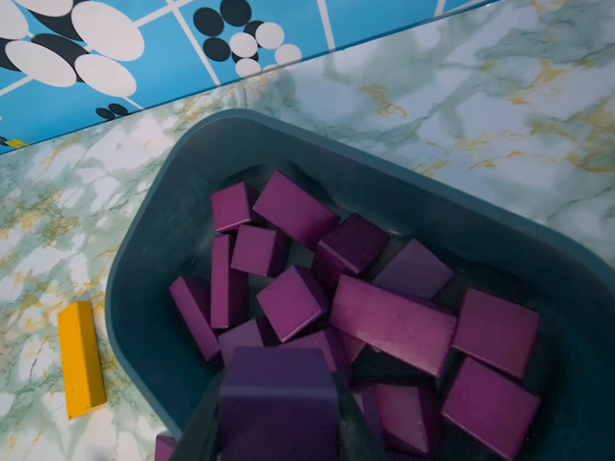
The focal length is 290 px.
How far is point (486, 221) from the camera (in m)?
0.123
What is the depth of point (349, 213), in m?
0.198
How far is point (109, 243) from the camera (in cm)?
29.1
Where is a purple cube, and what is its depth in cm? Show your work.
Pixel: (489, 405)
Edge pixels: (473, 436), (508, 379)
Apparent size = sqrt((508 - 473)^2 + (436 - 379)^2) = 67 px
True size: about 2.9 cm
Depth = focal length * true size / apparent size = 290 * 2.9 / 67 = 12.6 cm
